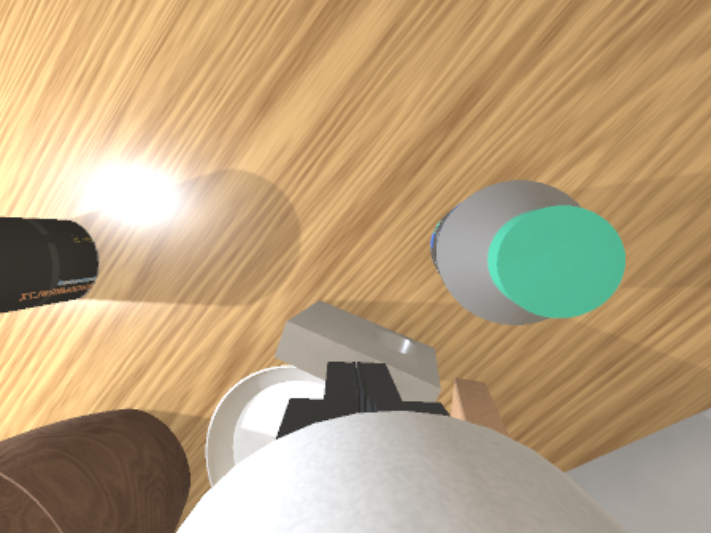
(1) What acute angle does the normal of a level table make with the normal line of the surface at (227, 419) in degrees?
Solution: 36°
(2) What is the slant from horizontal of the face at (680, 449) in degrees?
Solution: 90°
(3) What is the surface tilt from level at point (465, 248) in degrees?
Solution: 62°
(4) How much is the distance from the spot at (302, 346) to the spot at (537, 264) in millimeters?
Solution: 134 millimeters
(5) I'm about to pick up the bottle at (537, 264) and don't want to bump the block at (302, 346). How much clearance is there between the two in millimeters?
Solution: 48 millimeters
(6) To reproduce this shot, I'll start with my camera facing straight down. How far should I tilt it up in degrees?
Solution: 12°
